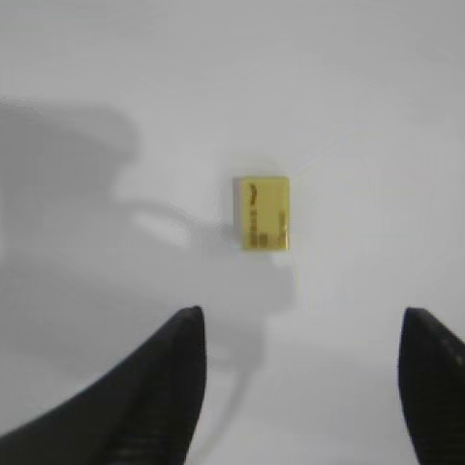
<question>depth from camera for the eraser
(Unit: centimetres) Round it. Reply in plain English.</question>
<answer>The picture puts the eraser at a depth of 21cm.</answer>
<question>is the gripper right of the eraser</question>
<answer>yes</answer>
